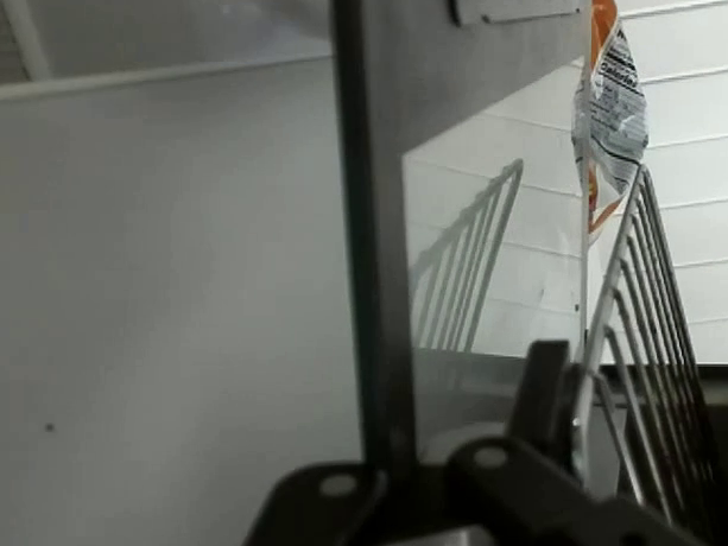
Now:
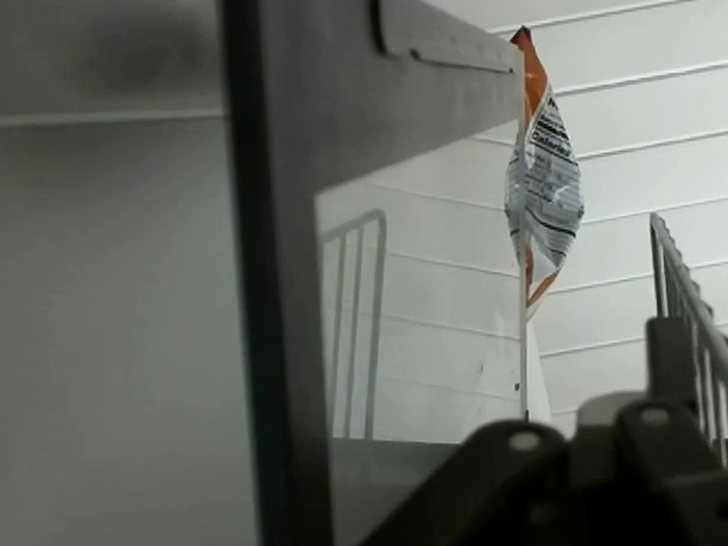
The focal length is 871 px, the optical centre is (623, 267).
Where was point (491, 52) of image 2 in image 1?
out of view
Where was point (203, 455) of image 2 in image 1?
[301, 360]
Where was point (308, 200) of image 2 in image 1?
[398, 160]
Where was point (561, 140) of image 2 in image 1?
[628, 71]
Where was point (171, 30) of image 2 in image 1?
[281, 1]
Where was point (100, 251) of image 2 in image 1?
[219, 185]
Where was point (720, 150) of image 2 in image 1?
out of view
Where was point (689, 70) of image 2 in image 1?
out of view
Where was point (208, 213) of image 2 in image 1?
[304, 148]
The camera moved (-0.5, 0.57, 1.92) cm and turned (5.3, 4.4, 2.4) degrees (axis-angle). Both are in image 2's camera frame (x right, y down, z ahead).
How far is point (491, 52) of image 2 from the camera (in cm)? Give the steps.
Match in image 1: out of view, so can't triangulate
Depth ~ 24.3 cm
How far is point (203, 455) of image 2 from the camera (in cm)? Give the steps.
Match in image 1: (301, 360)
Lens distortion: small
With the camera's turn undone = (301, 360) rotated by (-5.3, -4.4, -2.4) degrees = (223, 463)
Parallax in x = 223 - 203 = 20 px
Pixels from centre = 223 - 623 = -400 px
Depth = (focal length * move right - pixels from centre * move ahead) / parallax = (871 * (-0.5) - (-400) * 1.92) / 20 = (-435.5 - (-768)) / 20 = 332.5 / 20 = 16.6 cm
